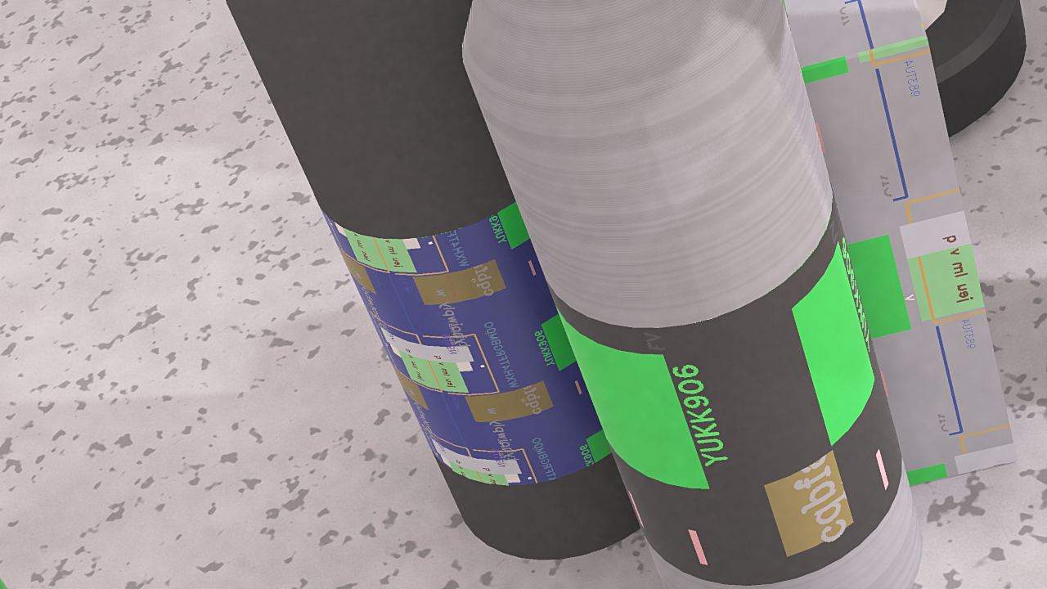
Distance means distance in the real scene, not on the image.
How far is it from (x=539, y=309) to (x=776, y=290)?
0.11m

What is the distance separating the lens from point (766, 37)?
60.6cm

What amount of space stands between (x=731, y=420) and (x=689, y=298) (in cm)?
5.0

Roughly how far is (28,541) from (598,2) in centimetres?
40.6

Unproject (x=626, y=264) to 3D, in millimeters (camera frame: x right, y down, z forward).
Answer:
(28, -8, 632)

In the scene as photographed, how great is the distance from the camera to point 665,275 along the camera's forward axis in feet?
2.07

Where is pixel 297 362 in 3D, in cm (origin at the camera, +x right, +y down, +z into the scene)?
(-9.0, 2.7, 92.2)

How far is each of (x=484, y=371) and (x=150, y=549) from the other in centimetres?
19.2

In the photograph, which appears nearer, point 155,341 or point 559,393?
point 559,393

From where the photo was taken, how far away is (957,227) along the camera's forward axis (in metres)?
0.71

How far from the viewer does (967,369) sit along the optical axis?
2.455 feet

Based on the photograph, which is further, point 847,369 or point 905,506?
point 905,506

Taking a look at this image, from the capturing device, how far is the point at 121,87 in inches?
43.44

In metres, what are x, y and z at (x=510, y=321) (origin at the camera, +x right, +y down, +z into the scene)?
(-0.004, 0.008, 0.730)

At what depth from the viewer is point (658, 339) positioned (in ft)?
2.13

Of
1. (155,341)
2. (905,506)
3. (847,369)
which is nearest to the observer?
(847,369)

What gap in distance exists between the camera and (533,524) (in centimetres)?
79.5

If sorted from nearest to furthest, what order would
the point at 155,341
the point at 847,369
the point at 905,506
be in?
the point at 847,369 → the point at 905,506 → the point at 155,341

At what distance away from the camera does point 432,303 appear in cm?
72.5

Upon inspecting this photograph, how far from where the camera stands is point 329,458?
0.88 metres

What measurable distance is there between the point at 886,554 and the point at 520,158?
199 millimetres

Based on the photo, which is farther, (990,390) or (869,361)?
(990,390)
